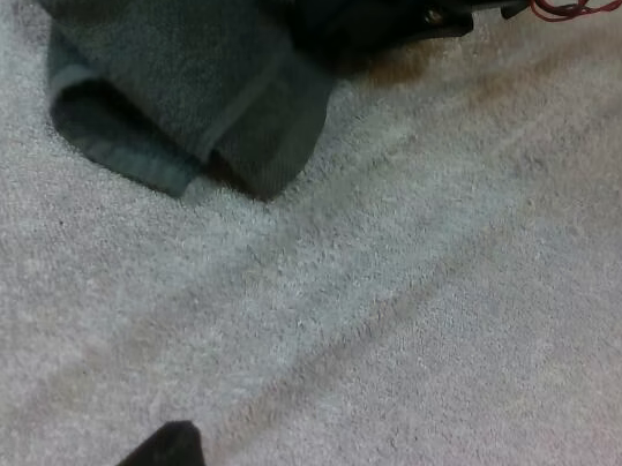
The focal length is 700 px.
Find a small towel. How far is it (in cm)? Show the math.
Position in the image: (178, 73)
Edge pixels: (49, 73), (332, 73)
Apparent span = 332 - 49 = 283 px
Real span ~ 14.0 cm
Depth = focal length * real span / apparent span = 700 * 14.0 / 283 = 34.6 cm
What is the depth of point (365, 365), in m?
0.320
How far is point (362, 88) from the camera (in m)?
0.391
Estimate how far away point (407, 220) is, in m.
0.360
